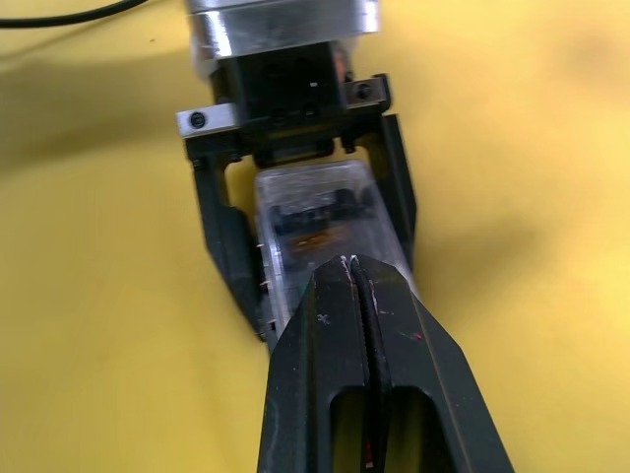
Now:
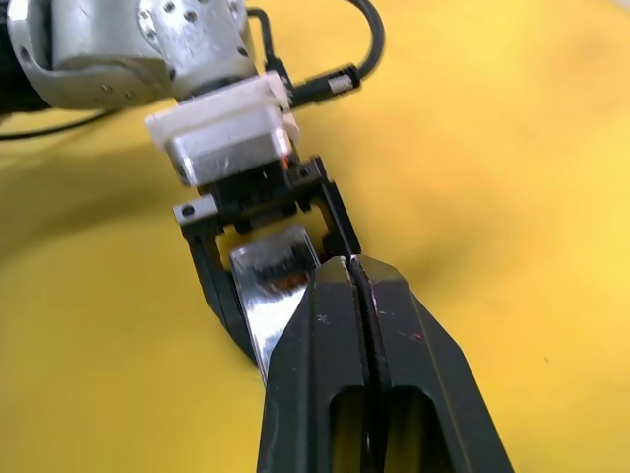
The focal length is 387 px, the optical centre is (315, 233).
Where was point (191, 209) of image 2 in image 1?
[202, 118]
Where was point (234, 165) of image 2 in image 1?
[289, 42]
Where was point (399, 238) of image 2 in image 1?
[458, 193]
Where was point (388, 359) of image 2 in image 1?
on the gripper
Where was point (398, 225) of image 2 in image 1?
[457, 176]
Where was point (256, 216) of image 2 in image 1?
[284, 143]
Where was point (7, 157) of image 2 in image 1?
out of view
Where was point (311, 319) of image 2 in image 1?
on the gripper
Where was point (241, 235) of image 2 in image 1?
[258, 169]
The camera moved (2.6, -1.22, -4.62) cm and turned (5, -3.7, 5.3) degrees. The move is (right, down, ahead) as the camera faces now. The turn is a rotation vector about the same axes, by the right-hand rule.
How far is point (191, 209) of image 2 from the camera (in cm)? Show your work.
Match in image 1: (202, 118)
Lens distortion: small
With the camera's turn undone = (202, 118) rotated by (-5, 3.7, -5.3) degrees = (222, 165)
Disparity in y = 165 - 209 = -44 px
Pixels from centre = 165 - 233 = -68 px
Depth = (focal length · move down - pixels from centre · move ahead) / disparity = (387 · (-1.22) - (-68) · (-4.62)) / (-44) = (-472.14 - 314.16) / (-44) = -786.3 / (-44) = 17.9 cm
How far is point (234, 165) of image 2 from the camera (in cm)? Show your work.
Match in image 1: (289, 42)
Lens distortion: small
With the camera's turn undone = (289, 42) rotated by (-5, 3.7, -5.3) degrees = (299, 85)
Disparity in y = 85 - 165 = -80 px
Pixels from centre = 85 - 233 = -148 px
Depth = (focal length · move down - pixels from centre · move ahead) / disparity = (387 · (-1.22) - (-148) · (-4.62)) / (-80) = (-472.14 - 683.76) / (-80) = -1155.9 / (-80) = 14.4 cm
